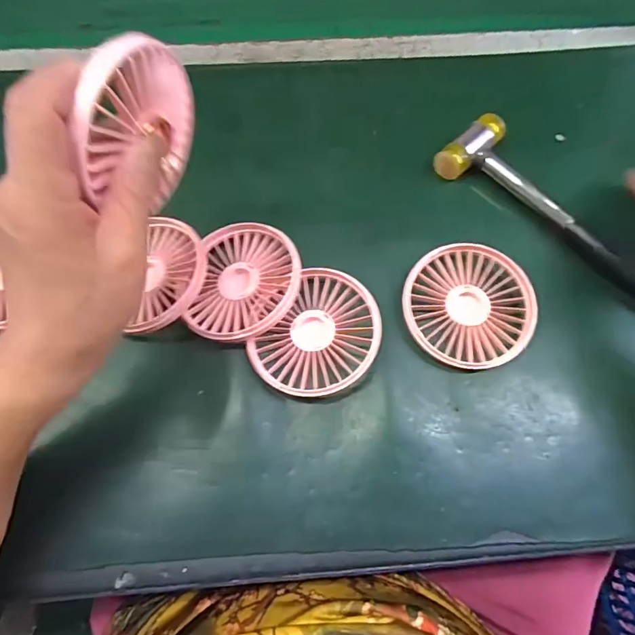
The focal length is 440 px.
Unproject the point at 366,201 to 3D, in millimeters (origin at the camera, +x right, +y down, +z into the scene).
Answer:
(38, -91, 346)

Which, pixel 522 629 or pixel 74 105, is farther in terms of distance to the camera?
pixel 522 629

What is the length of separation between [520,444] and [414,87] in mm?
307

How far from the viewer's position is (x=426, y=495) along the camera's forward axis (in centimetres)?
27.7

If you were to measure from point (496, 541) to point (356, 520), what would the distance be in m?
0.09

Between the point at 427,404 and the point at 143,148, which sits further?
the point at 427,404

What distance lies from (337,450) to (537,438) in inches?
5.19

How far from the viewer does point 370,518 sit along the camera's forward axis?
0.27 m

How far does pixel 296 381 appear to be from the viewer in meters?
0.29

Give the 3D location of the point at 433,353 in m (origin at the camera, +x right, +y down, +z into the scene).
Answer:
(0.079, 0.024, 0.298)

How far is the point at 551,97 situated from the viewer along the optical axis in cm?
40.0

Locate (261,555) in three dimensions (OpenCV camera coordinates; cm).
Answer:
(-3.3, 14.2, 26.3)

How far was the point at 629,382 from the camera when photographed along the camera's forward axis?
1.047 ft

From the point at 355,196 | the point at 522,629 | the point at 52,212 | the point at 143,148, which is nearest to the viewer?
the point at 52,212

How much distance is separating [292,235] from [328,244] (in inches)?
1.08

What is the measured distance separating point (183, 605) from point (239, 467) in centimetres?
18.2

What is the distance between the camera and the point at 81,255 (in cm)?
18.6

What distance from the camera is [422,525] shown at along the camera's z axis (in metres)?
0.27

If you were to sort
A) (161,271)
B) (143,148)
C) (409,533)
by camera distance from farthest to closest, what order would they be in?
1. (161,271)
2. (409,533)
3. (143,148)

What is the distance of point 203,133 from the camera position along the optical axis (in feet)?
1.16

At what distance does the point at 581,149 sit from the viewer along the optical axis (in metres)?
0.42

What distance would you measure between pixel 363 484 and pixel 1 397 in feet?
0.66

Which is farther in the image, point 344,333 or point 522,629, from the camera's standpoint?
point 522,629
